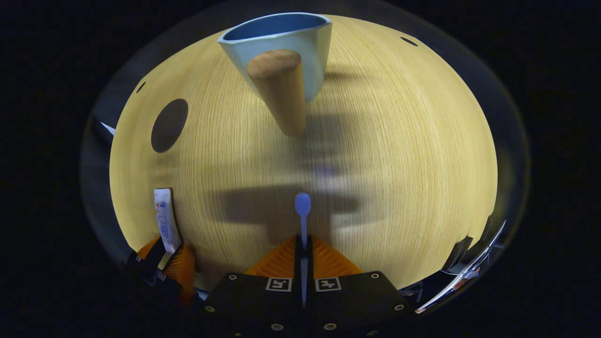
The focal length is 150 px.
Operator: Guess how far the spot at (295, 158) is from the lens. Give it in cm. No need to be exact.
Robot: 14
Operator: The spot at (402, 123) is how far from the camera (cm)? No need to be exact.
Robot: 13
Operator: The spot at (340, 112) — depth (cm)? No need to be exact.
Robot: 14
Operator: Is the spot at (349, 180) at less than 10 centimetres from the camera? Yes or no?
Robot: No
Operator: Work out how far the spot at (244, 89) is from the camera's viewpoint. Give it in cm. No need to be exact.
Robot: 14
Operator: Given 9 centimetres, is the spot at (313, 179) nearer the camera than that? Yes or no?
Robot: No
